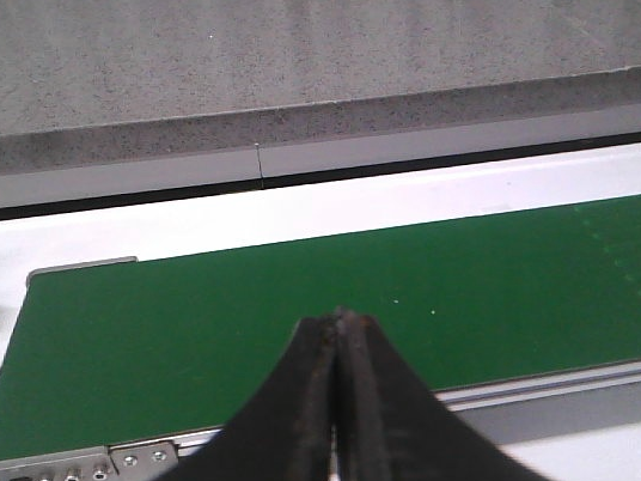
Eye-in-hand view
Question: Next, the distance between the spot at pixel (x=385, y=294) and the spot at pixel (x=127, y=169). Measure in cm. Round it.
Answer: 32 centimeters

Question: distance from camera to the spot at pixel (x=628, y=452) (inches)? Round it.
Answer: 15 inches

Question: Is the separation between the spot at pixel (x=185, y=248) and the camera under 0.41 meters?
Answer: no

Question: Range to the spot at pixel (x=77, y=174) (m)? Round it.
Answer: 0.58 meters

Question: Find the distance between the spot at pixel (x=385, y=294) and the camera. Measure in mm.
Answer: 402 millimeters

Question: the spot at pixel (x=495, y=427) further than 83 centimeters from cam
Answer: no

